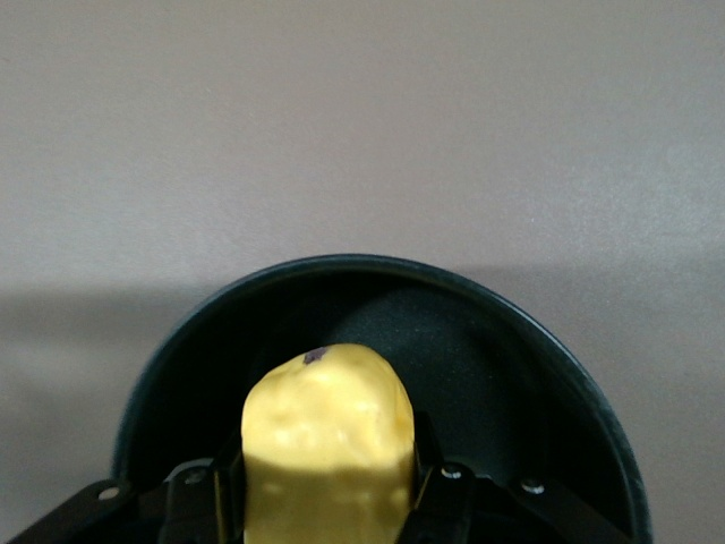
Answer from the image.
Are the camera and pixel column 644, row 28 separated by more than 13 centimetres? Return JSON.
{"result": true}
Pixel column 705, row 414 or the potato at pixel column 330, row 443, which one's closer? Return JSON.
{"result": "potato at pixel column 330, row 443"}
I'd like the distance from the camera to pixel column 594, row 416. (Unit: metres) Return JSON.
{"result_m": 0.121}
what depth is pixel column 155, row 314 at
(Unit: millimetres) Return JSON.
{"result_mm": 229}
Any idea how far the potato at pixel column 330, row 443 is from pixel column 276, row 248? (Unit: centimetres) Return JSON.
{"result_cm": 12.1}
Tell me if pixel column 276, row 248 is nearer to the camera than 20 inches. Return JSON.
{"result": true}
